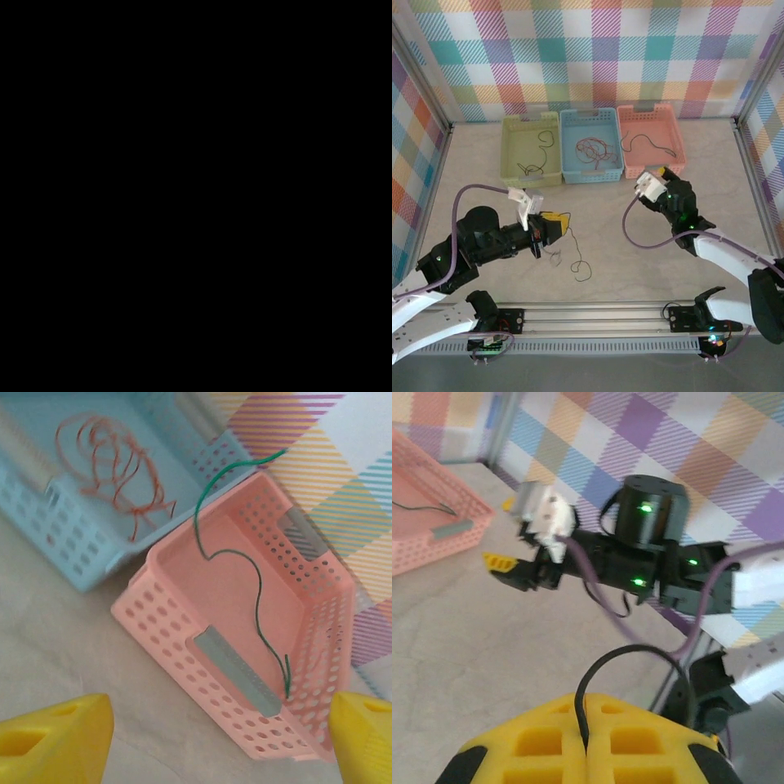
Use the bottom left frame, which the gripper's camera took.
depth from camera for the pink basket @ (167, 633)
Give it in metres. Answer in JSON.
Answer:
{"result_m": 0.248}
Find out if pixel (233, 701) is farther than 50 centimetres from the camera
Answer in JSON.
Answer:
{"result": false}
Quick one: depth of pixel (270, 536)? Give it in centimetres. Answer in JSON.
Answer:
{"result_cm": 46.1}
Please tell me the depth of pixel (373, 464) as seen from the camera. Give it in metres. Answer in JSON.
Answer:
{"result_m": 0.394}
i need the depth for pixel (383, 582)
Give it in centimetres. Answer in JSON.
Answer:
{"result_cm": 45.2}
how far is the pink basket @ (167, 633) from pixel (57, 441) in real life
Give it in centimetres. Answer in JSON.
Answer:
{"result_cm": 22.9}
